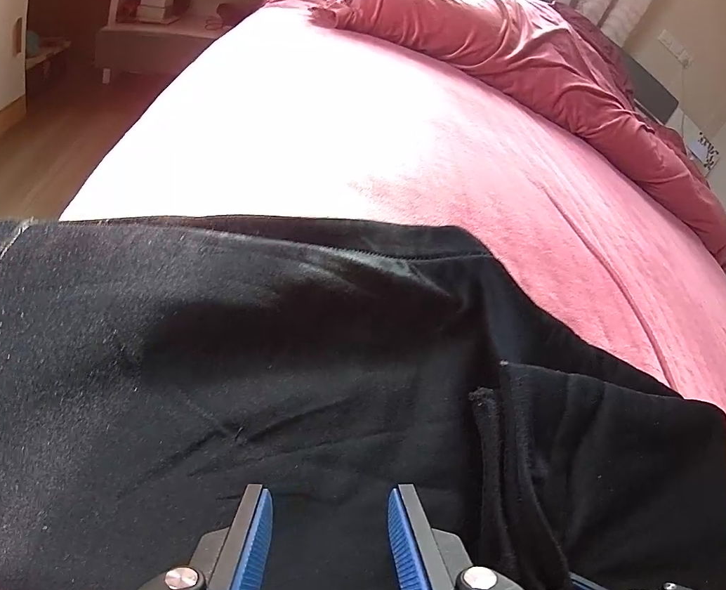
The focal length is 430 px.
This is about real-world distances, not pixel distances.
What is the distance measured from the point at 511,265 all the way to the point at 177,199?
27.1 cm

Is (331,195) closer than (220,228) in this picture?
No

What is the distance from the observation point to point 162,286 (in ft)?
0.64

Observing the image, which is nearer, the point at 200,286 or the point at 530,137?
the point at 200,286

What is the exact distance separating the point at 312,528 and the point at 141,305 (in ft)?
0.42

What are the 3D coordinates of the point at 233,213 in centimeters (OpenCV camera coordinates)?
(-8.7, -5.8, 28.5)

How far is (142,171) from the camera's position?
0.30 m

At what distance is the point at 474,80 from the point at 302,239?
91.1 cm

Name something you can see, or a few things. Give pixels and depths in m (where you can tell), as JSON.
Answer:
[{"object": "pink bed", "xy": [408, 171], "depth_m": 0.406}, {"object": "low white shelf", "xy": [177, 2]}, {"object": "rumpled red quilt", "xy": [534, 58], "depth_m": 0.953}]

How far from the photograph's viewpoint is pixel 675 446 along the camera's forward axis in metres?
0.23

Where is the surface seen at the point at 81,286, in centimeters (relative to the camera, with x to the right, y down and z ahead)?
(-14.0, -1.0, 18.4)

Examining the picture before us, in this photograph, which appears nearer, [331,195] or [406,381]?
[406,381]

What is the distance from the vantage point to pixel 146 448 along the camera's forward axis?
5.86 inches

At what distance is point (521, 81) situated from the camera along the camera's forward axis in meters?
0.96

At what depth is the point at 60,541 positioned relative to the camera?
0.11 metres

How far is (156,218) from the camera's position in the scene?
24.1cm

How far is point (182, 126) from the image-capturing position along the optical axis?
360 millimetres

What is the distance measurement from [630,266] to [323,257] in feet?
1.62
